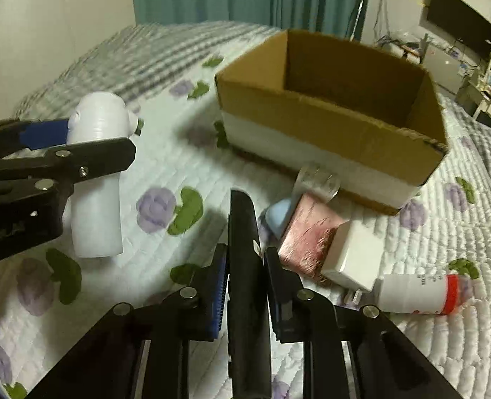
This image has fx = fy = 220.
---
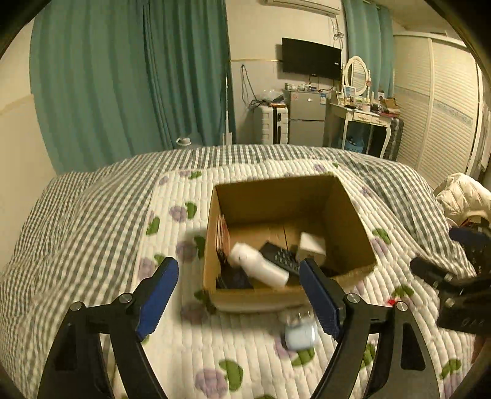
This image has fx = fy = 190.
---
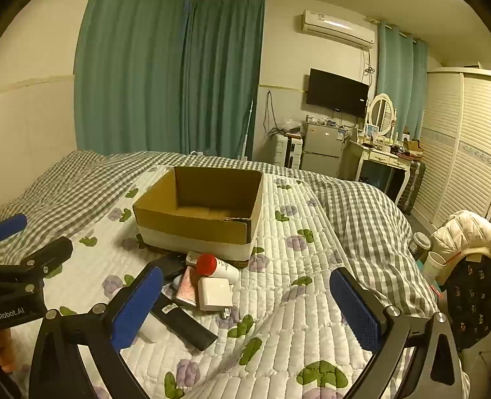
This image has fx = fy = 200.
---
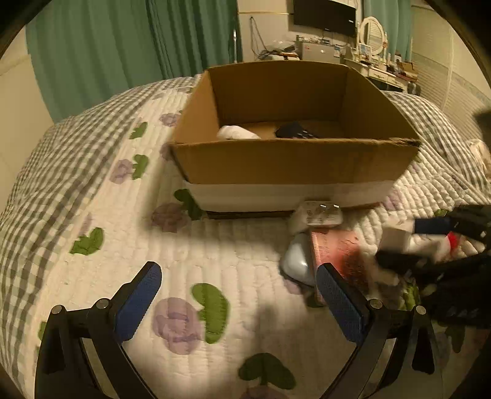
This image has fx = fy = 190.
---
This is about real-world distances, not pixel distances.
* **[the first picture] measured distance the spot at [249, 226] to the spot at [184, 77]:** 30.4 centimetres
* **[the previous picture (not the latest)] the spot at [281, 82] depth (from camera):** 196.6 centimetres
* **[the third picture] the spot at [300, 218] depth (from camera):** 46.7 centimetres
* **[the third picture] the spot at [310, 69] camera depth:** 183.8 centimetres
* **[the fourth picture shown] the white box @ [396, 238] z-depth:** 9.8 centimetres
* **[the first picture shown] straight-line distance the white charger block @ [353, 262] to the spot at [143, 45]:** 46.4 centimetres
